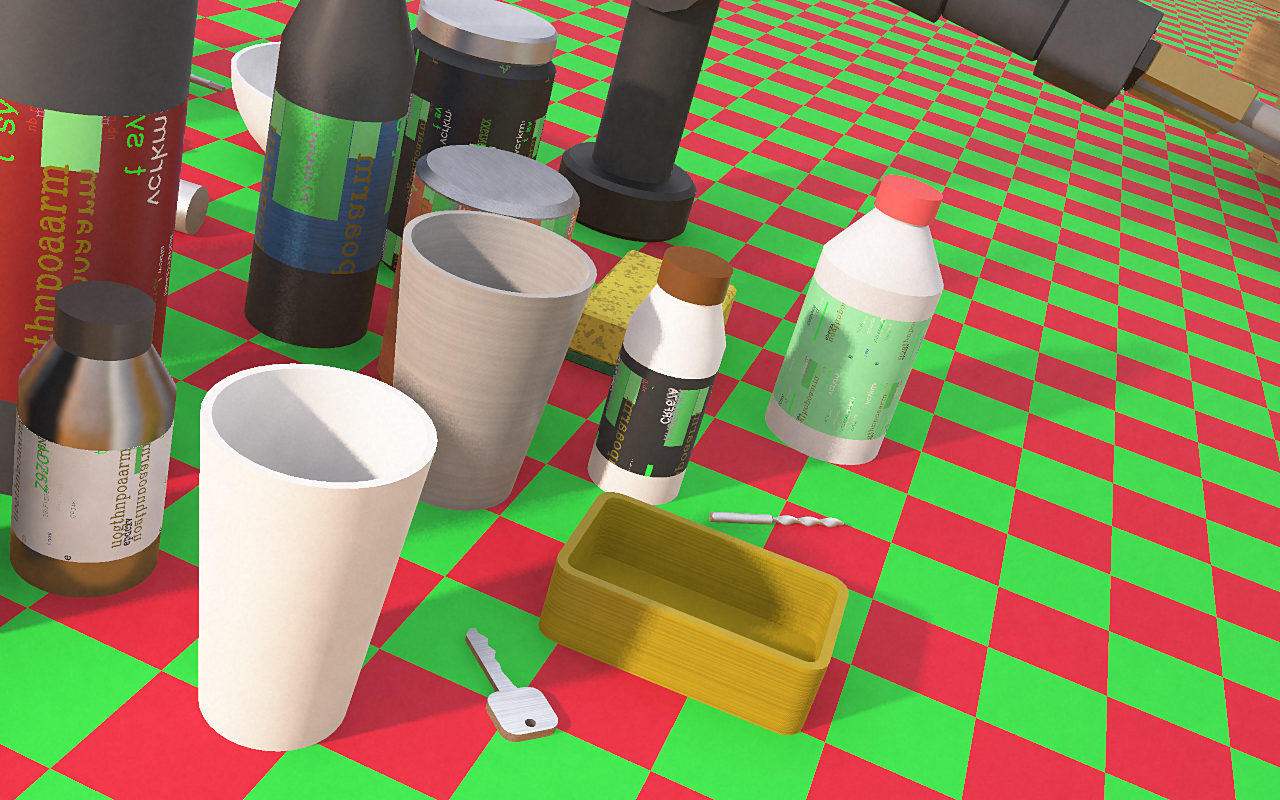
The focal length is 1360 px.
Distance from camera to the key at pixel 511,701: does it exceed 0.2 m? Answer: Yes
Does the spot at 677,671 or the bottle at pixel 860,328 sit farther from the camera? Answer: bottle at pixel 860,328
Quick one: depth of the spot at 410,537 in m? Just the number. Answer: 0.537
Is the spot at 831,287 at less than 2 m from the camera? Answer: Yes
Q: distance between the key at pixel 511,701 and the spot at 451,414 in m? Just the number. Answer: 0.123
Give the depth of the cup at pixel 484,342 relative to the camera. [m] Just the number. Answer: 0.514
dist the bottle at pixel 860,328 to the cup at pixel 484,342 in m? Just the number. Answer: 0.213
